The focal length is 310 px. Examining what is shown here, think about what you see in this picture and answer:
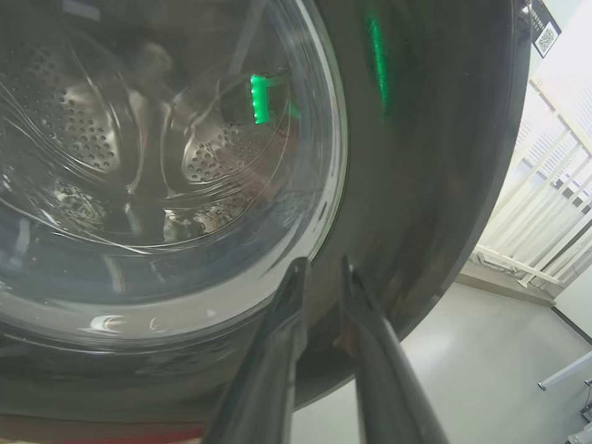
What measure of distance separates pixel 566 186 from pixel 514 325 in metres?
0.97

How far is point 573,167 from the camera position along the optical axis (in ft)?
5.42

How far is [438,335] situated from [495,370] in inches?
10.43

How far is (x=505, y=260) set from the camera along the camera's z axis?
2.01m

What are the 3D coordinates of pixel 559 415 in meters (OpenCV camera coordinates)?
(1.027, 0.759, 1.054)

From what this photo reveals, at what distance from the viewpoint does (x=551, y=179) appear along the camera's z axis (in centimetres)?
167.8

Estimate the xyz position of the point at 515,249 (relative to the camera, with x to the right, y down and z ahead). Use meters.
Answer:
(1.561, 0.198, 1.996)

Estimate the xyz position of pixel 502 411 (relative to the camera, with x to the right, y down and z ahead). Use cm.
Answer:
(69.0, 64.1, 93.9)

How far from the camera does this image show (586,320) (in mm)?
1944

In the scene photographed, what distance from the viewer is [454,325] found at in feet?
4.18

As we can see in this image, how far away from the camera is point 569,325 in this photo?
6.533 feet

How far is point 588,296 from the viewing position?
6.486ft

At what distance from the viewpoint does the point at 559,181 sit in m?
1.70

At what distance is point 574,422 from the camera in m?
1.06
